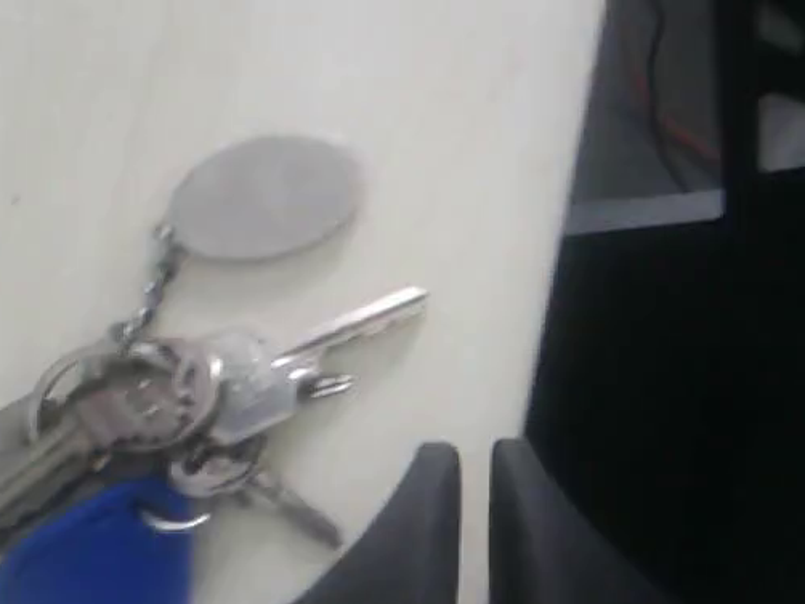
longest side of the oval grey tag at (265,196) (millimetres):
36
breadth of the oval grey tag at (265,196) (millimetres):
25
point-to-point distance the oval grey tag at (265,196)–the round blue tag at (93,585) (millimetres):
77
